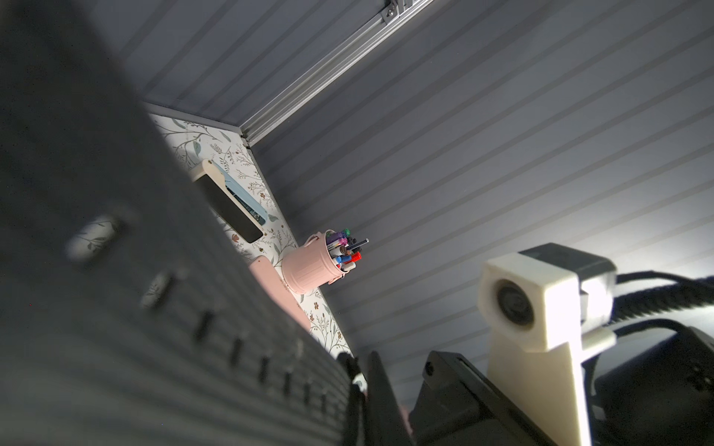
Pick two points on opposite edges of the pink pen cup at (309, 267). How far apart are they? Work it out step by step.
Physical span ≈ 8.3 cm
Edge pixels: (299, 247), (319, 285)
Span in pixels = √((319 − 299)² + (285 − 247)²) = 43 px
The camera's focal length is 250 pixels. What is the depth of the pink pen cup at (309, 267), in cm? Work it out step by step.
Depth = focal length × physical span / span in pixels = 250 × 8.3 / 43 = 48.3 cm
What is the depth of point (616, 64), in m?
0.459
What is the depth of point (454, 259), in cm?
58.3
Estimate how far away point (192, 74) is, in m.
0.428
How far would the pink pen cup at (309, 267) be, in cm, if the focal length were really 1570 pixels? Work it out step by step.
Depth = focal length × physical span / span in pixels = 1570 × 8.3 / 43 = 303.0 cm
